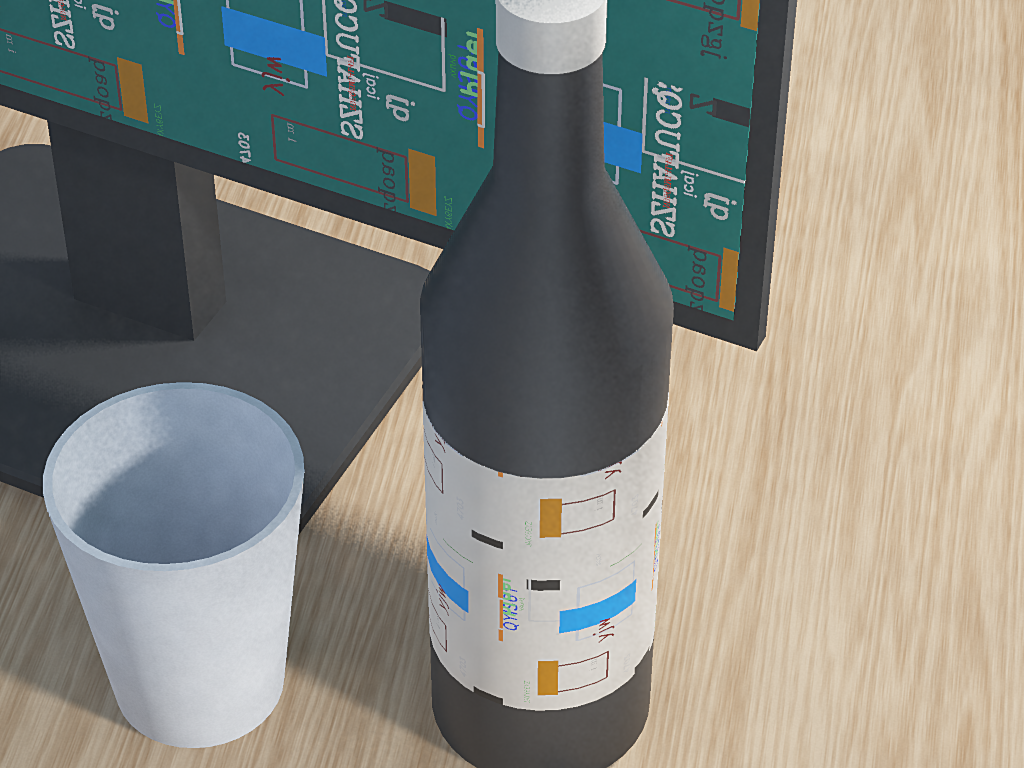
What is the distance between the camera and the bottle at column 545, row 424? Answer in mm. 784 millimeters.
What is the distance between the camera and the cup at column 182, row 506? Answer in mm. 921 millimeters.
What is the distance between the camera and pixel column 965, row 11? Answer in mm. 1216 millimeters.
What is the distance between the camera and pixel column 326, row 661? Answer in mm. 943 millimeters.
What is the distance between the camera and pixel column 6, row 125? Answer in mm. 1156 millimeters.
What is the distance between the camera and pixel column 703, row 204? Answer in mm. 864 millimeters.
Could you check if pixel column 33, row 71 is closer to the camera than 500 millimeters? (yes/no) No.
